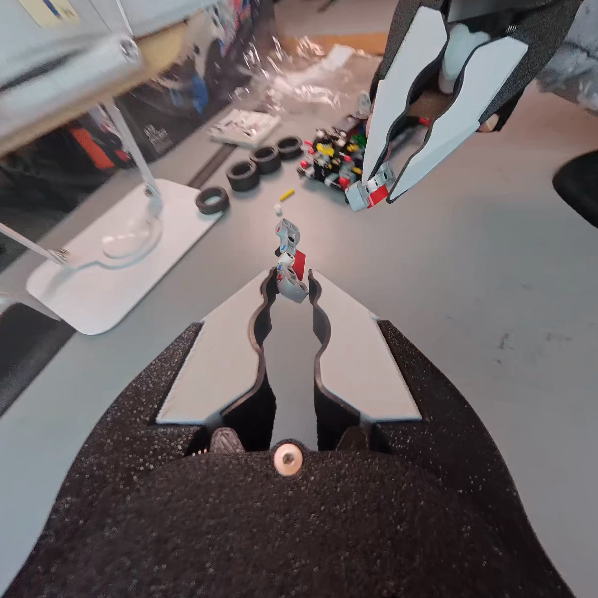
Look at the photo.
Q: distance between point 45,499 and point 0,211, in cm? 237.5 cm
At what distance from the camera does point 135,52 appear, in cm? 19.8 cm
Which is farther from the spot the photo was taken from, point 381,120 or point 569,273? Point 569,273
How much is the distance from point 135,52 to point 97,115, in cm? 23.2 cm
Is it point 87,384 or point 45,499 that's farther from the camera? Point 87,384
